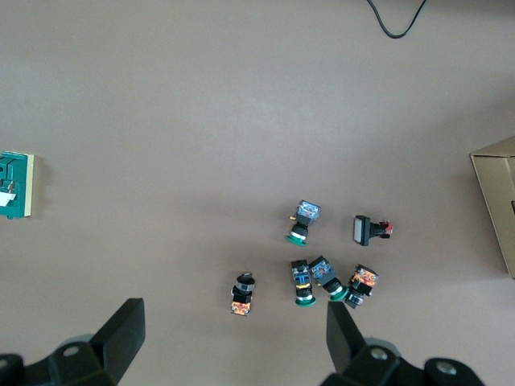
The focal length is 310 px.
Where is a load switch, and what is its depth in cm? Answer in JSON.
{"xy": [16, 185], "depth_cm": 56.1}
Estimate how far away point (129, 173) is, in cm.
58.3
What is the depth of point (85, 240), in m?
0.603
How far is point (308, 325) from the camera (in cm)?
60.2
